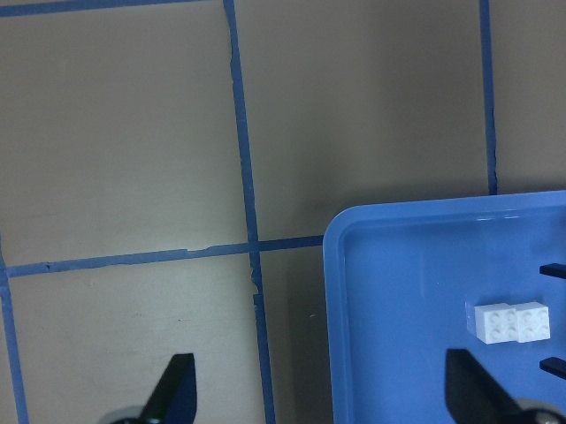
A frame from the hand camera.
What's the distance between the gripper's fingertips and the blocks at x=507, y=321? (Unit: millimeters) around 310 millimeters
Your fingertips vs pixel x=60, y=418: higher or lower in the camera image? higher
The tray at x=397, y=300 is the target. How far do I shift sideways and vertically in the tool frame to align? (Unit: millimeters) right: 97 millimeters, down: 57 millimeters
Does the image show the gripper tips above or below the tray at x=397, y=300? below
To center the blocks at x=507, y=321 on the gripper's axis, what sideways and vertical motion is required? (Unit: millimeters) right: 198 millimeters, down: 72 millimeters
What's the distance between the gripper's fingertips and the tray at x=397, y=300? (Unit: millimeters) around 267 millimeters
